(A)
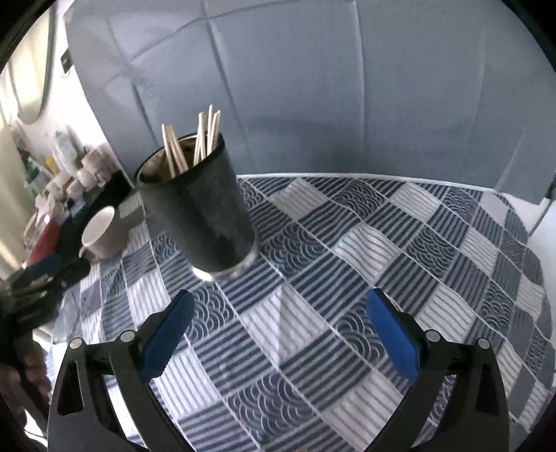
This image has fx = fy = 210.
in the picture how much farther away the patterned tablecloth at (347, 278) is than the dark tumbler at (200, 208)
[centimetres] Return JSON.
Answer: {"value_cm": 6}
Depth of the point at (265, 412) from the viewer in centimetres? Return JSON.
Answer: {"value_cm": 16}
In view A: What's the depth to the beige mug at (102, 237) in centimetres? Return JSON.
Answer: {"value_cm": 29}
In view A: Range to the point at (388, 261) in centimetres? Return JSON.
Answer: {"value_cm": 26}
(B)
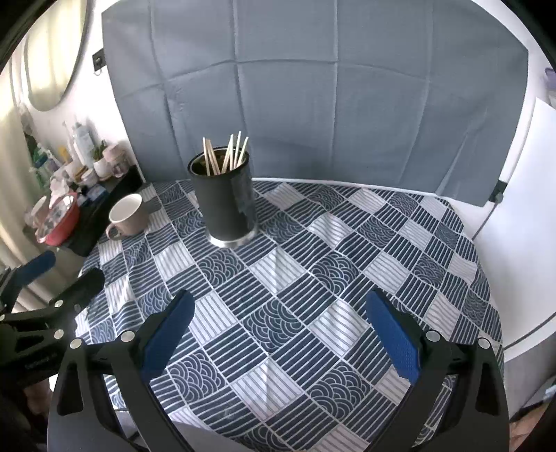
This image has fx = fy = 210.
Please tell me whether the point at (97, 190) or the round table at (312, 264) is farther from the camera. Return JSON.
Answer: {"value": "point at (97, 190)"}
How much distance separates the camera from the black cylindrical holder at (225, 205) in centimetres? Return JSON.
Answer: {"value_cm": 35}
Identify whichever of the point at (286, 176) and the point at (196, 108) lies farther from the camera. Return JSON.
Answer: {"value": "point at (286, 176)"}
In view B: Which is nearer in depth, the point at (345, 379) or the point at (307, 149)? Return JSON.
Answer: {"value": "point at (345, 379)"}
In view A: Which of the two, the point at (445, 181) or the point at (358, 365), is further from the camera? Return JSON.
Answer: {"value": "point at (445, 181)"}
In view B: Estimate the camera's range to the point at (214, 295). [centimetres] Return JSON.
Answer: {"value_cm": 35}
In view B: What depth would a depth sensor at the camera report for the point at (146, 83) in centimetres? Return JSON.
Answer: {"value_cm": 36}
